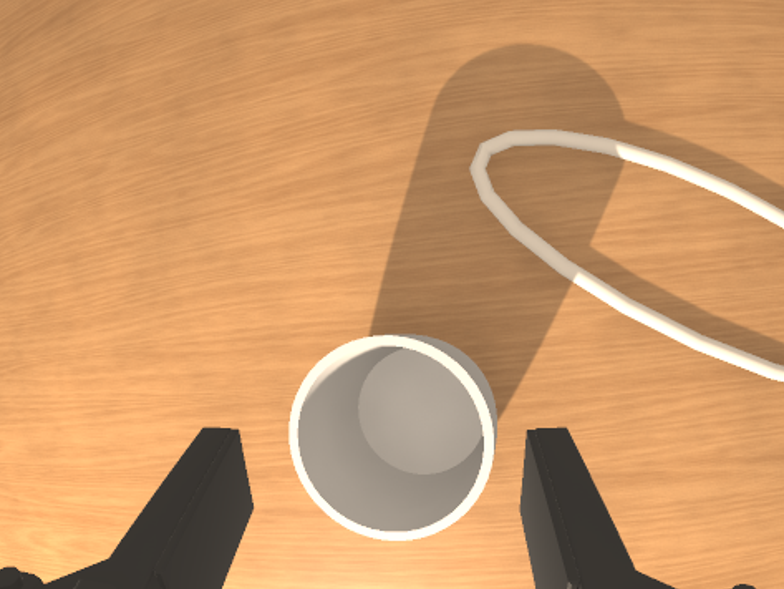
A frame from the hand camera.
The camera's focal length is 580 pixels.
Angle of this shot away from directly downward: 14°
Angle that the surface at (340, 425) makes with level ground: 85°
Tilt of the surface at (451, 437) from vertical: 90°
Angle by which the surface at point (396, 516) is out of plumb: 1°
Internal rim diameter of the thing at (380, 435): 6.2 centimeters
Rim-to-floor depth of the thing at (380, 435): 5.9 centimeters
